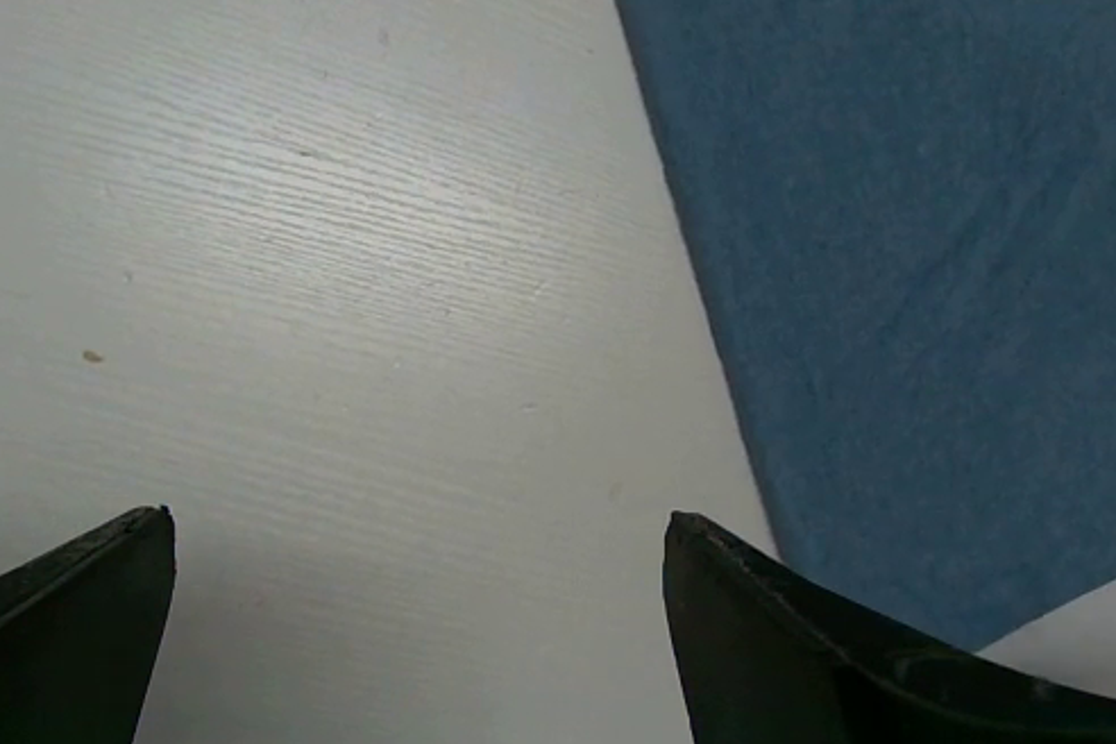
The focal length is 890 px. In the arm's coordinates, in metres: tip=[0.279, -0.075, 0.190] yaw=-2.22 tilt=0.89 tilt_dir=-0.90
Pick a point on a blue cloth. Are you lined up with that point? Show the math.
Blue cloth: pixel (912, 82)
Spot straight below the gripper: (288, 460)
Offset right in the picture ≈ 0.258 m
Offset up in the picture ≈ 0.155 m
Picture right, in the arm's axes = (cos(yaw), sin(yaw)) = (cos(-2.22), sin(-2.22)) = (-0.605, -0.797)
Picture up, in the arm's axes = (-sin(yaw), cos(yaw)) = (0.797, -0.605)
Move = offset right * picture right + offset up * picture up = 0.258 * (-0.605, -0.797) + 0.155 * (0.797, -0.605) = (-0.033, -0.299) m
New position = tip + move = (0.279, -0.075) + (-0.033, -0.299) = (0.246, -0.374) m
Length of the move = sqrt((-0.033)^2 + (-0.299)^2) = 0.301 m
Lined up (within 0.02 m)? 0.301 >= 0.02, so no
